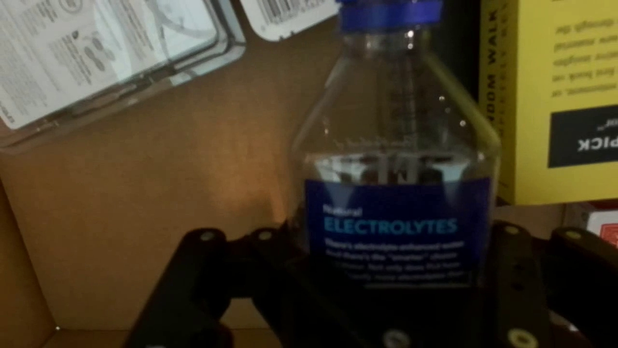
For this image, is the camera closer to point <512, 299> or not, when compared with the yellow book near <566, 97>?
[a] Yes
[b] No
a
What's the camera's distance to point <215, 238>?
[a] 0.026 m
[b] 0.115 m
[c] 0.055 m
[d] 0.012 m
b
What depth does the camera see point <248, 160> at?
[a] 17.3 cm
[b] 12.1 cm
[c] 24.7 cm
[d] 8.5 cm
a
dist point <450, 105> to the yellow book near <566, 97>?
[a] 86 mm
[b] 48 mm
b
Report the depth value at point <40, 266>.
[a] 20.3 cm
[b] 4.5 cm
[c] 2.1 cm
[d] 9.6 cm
a
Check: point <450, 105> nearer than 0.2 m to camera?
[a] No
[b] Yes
b
